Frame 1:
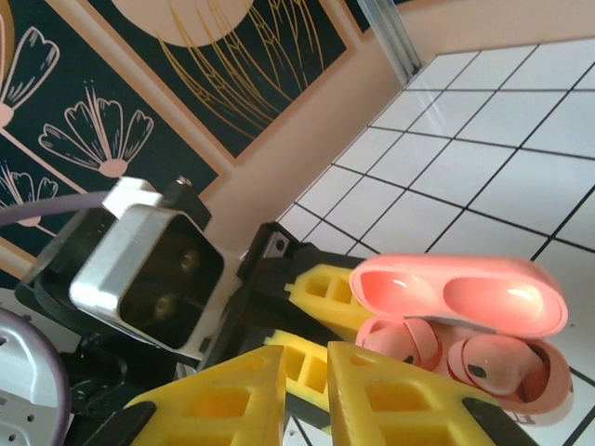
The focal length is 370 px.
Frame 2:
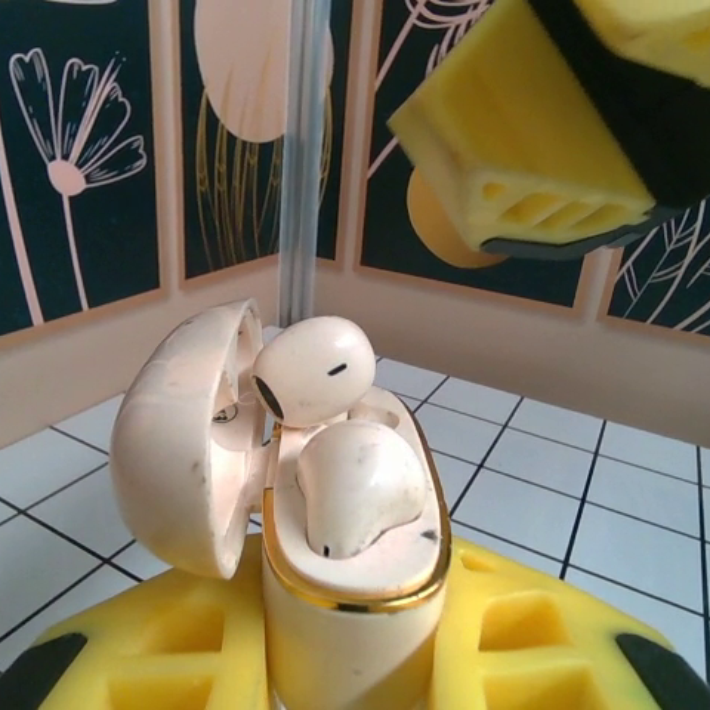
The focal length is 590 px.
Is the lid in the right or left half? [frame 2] Left.
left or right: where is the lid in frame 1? Right.
